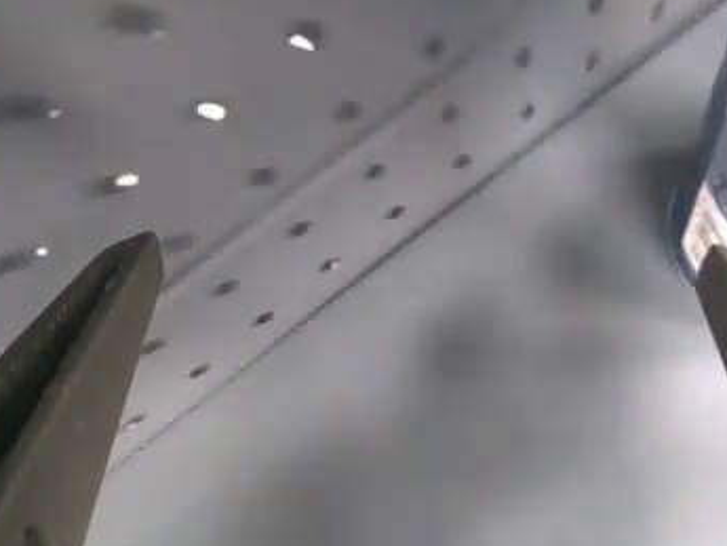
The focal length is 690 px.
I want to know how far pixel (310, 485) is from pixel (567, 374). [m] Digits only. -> 0.081
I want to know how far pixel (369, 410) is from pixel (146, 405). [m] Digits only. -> 0.066
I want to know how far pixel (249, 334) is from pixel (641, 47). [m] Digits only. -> 0.153
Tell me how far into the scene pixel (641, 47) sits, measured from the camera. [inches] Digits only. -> 8.7
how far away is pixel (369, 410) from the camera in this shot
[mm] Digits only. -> 205
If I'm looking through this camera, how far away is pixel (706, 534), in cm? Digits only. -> 16.7
